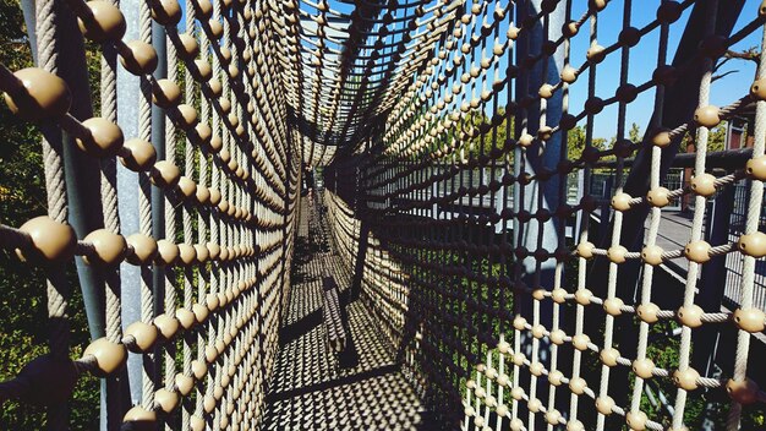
true length of the wooden bead on rope at (47, 381)	4 centimeters
distance camera to the wooden bead on rope at (47, 381)	35 centimeters
